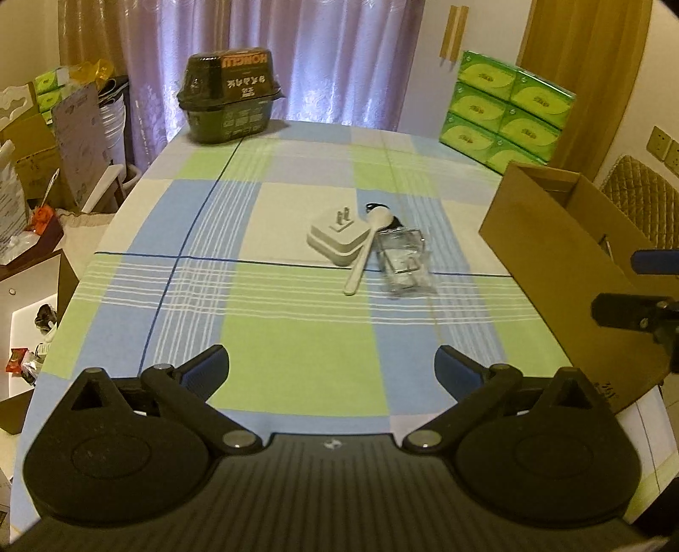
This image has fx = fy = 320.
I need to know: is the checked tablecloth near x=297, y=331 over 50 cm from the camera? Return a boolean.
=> False
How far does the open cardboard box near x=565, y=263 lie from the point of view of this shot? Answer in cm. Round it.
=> 30 cm or so.
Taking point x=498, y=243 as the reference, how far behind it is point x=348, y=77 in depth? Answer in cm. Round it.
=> Depth difference is 89 cm.
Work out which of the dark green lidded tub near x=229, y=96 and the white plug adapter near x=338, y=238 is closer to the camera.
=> It's the white plug adapter.
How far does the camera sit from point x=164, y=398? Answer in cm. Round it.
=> I'd say 7 cm.
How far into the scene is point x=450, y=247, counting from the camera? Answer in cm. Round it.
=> The depth is 42 cm.
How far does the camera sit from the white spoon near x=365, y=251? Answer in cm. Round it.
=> Depth: 36 cm.
